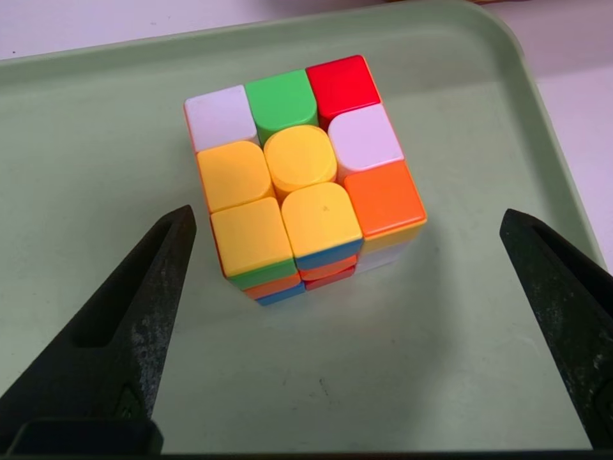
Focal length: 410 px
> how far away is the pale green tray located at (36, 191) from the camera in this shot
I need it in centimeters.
roughly 17.4 cm
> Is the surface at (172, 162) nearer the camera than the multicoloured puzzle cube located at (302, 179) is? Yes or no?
no
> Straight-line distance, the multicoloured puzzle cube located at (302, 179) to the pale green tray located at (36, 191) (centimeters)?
roughly 12.8 cm
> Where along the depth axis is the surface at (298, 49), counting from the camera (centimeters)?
roughly 19.2 cm
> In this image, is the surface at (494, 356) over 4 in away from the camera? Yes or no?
yes
